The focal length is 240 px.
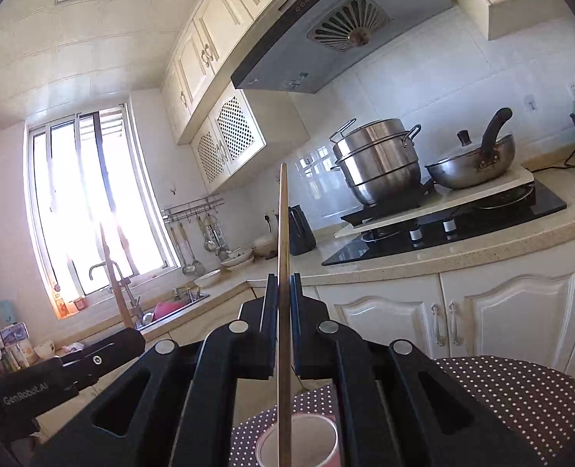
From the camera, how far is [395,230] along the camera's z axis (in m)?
0.734

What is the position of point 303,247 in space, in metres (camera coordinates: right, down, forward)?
(0.076, 0.065, 1.130)

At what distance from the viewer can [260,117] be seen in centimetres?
105.5

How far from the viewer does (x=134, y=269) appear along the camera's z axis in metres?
1.290

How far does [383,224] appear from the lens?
2.124 feet

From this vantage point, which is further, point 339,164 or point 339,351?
point 339,164

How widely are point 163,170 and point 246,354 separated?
168.2 cm

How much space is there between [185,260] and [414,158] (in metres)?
1.385

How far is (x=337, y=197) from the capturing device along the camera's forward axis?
4.225 ft

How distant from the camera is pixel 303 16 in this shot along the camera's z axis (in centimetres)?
48.8

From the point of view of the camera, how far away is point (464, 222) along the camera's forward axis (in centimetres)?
51.5

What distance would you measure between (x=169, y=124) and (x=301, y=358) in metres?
1.900

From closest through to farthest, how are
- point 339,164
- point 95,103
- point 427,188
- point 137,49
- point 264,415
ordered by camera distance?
point 264,415
point 427,188
point 339,164
point 137,49
point 95,103

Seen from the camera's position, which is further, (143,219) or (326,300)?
(143,219)

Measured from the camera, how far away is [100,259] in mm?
1162

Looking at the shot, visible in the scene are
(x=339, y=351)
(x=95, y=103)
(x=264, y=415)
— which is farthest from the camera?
(x=95, y=103)

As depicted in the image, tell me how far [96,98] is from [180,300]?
165.4 centimetres

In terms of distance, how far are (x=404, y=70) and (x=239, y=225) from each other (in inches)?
56.57

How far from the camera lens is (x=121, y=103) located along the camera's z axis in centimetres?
133.5

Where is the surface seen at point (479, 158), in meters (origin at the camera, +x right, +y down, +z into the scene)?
(0.457, -0.169, 0.407)

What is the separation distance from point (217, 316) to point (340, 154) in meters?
0.800

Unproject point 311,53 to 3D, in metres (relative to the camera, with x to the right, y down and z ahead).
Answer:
(0.098, -0.707, 0.742)

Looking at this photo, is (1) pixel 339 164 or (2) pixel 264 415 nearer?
(2) pixel 264 415
